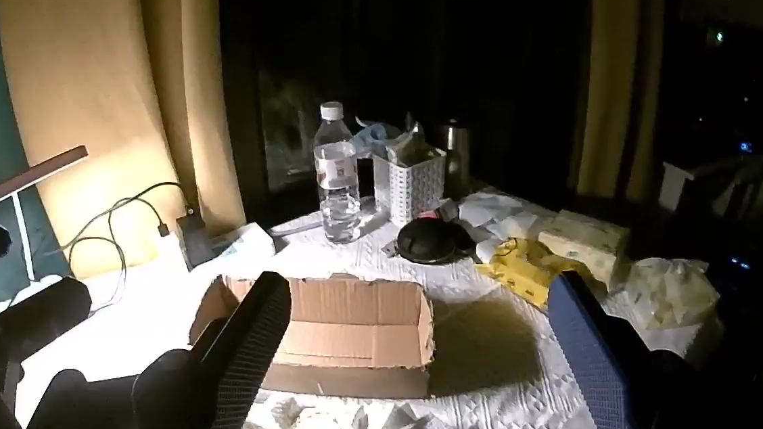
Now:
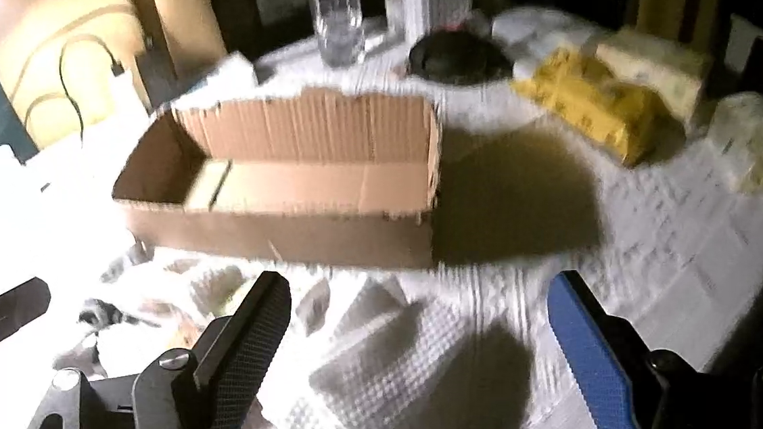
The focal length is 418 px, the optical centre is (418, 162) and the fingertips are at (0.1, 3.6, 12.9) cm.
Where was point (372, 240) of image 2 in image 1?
[388, 381]
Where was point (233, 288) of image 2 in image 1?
[297, 412]
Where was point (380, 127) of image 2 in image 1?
[385, 302]
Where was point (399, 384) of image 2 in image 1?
out of view
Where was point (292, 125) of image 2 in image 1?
[320, 298]
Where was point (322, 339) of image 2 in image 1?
out of view
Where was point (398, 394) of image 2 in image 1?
out of view
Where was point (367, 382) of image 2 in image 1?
out of view
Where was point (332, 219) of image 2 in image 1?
[368, 371]
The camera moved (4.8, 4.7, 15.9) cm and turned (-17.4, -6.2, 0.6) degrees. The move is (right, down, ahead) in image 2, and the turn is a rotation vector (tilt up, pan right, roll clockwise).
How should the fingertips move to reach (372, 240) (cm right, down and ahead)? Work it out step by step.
Same point in image 1: (388, 381)
Lens distortion: large, but it has little effect on this depth
Without the rotation = (388, 381) rotated by (17.4, 6.2, -0.6) degrees = (436, 237)
Shift in x = 436 − 372 = 64 px
Pixels from centre = 436 − 418 = 18 px
Depth = (focal length × move right − pixels from centre × move ahead) / shift = (418 × 4.8 − 18 × 15.9) / 64 = (2006.4 − 286.2) / 64 = 1720.2 / 64 = 26.9 cm
Right of the camera ≈ -3.1 cm
Down from the camera ≈ 5.1 cm
Offset = (right, down, depth) − fingertips = (-3.1, 5.1, 26.9) − (0.1, 3.6, 12.9) = (-3.2, 1.5, 14.0) cm
Between the fingers? no
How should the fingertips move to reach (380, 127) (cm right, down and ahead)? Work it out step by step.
Same point in image 1: (385, 302)
Lens distortion: small
Without the rotation = (385, 302) rotated by (17.4, 6.2, -0.6) degrees = (432, 170)
Shift in x = 432 − 380 = 52 px
Pixels from centre = 432 − 418 = 14 px
Depth = (focal length × move right − pixels from centre × move ahead) / shift = (418 × 4.8 − 14 × 15.9) / 52 = (2006.4 − 222.6) / 52 = 1783.8 / 52 = 34.3 cm
Right of the camera = (x − centre x) × depth / focal length = (380 − 418) × 34.3 / 418 = -3.1 cm
Down from the camera = (y − centre y) × depth / focal length = (127 − 162) × 34.3 / 418 = -2.9 cm
Offset = (right, down, depth) − fingertips = (-3.1, -2.9, 34.3) − (0.1, 3.6, 12.9) = (-3.2, -6.5, 21.4) cm
Between the fingers? no
